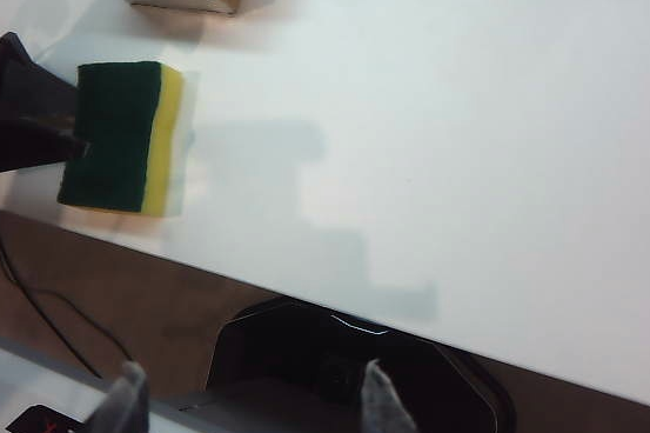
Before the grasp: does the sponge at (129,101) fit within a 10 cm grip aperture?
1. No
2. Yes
2. Yes
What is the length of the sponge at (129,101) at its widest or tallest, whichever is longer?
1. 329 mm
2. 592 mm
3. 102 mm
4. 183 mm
3. 102 mm
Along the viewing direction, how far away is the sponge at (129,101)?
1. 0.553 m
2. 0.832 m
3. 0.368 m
3. 0.368 m
